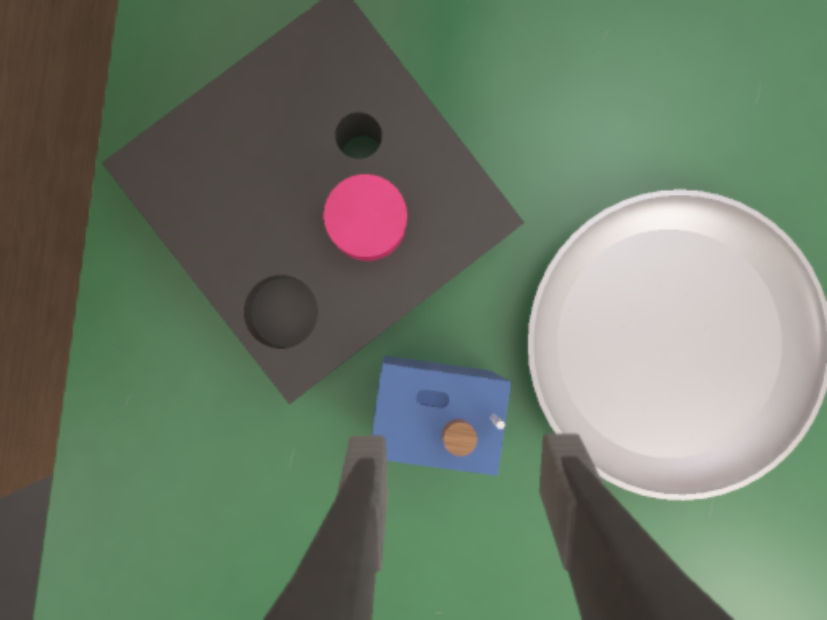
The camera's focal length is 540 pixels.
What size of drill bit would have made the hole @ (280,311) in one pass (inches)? 2
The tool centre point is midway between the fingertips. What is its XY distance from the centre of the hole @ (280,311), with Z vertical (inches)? 4
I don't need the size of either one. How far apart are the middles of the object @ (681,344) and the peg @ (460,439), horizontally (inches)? 7
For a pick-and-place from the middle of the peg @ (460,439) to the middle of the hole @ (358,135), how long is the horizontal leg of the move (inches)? 8
